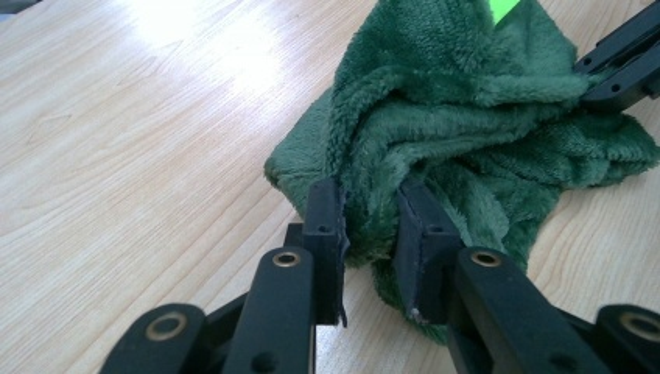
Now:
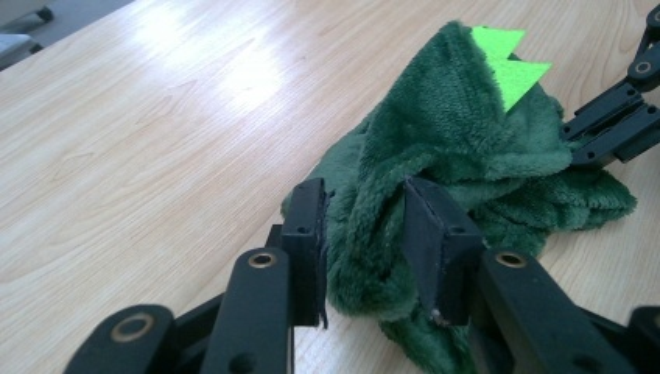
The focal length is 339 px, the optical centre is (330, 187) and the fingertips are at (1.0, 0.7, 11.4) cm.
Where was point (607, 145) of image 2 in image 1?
[636, 75]
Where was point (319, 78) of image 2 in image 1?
[314, 36]
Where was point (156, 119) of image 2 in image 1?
[139, 80]
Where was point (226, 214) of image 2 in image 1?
[211, 175]
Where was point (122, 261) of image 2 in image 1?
[98, 224]
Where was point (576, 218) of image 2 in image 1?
[593, 173]
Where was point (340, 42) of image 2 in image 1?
[336, 0]
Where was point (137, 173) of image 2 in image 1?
[117, 135]
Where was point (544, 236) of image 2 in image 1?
[557, 191]
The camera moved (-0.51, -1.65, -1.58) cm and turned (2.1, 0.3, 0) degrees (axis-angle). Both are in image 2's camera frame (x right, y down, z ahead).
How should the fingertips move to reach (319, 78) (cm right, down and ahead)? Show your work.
Match in image 1: (314, 36)
Lens distortion: small
Without the rotation = (314, 36) rotated by (-2.1, -0.3, 0) degrees = (312, 51)
Disparity in y = 51 − 78 = -27 px
Pixels from centre = 51 − 187 = -136 px
Depth = (focal length × move down − pixels from centre × move ahead) ÷ disparity = (339 × (-1.65) − (-136) × (-1.58)) ÷ (-27) = (-559.35 − 214.88) ÷ (-27) = -774.23 ÷ (-27) = 28.7 cm
Right of the camera = (x − centre x) × depth ÷ focal length = (319 − 330) × 28.7 ÷ 339 = -0.9 cm
Down from the camera = (y − centre y) × depth ÷ focal length = (78 − 187) × 28.7 ÷ 339 = -9.2 cm
From the fingertips = (right, down, depth) − fingertips = (-0.9, -9.2, 28.7) − (1.0, 0.7, 11.4) = (-1.9, -9.9, 17.3) cm
Would the fingertips close on that exact spot? no
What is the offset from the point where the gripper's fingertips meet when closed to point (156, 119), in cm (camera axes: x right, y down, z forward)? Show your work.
Match in image 1: (139, 80)
Lens distortion: small
Without the rotation = (139, 80) rotated by (-2.1, -0.3, 0) degrees = (139, 93)
Disparity in y = 93 − 119 = -26 px
Pixels from centre = 93 − 187 = -94 px
Depth = (focal length × move down − pixels from centre × move ahead) ÷ disparity = (339 × (-1.65) − (-94) × (-1.58)) ÷ (-26) = (-559.35 − 148.52) ÷ (-26) = -707.87 ÷ (-26) = 27.2 cm
Right of the camera = (x − centre x) × depth ÷ focal length = (156 − 330) × 27.2 ÷ 339 = -14.0 cm
Down from the camera = (y − centre y) × depth ÷ focal length = (119 − 187) × 27.2 ÷ 339 = -5.5 cm
From the fingertips = (right, down, depth) − fingertips = (-14.0, -5.5, 27.2) − (1.0, 0.7, 11.4) = (-15.0, -6.2, 15.8) cm
Would the fingertips close on that exact spot? no
